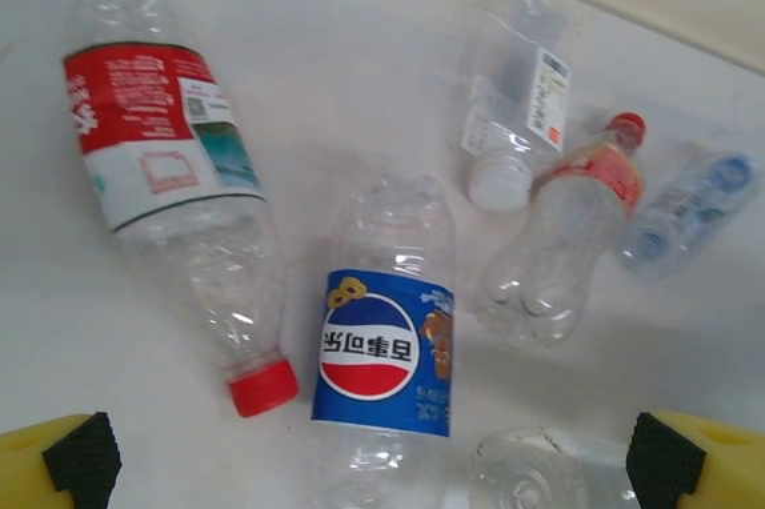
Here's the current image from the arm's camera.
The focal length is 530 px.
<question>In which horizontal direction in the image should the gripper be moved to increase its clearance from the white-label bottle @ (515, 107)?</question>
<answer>left</answer>
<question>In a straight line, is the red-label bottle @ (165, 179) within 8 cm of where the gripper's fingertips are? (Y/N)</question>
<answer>N</answer>
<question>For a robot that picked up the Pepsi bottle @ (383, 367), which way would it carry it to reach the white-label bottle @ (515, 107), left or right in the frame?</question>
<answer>right</answer>
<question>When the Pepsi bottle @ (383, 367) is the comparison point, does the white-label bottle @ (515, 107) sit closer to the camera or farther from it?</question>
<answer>farther</answer>
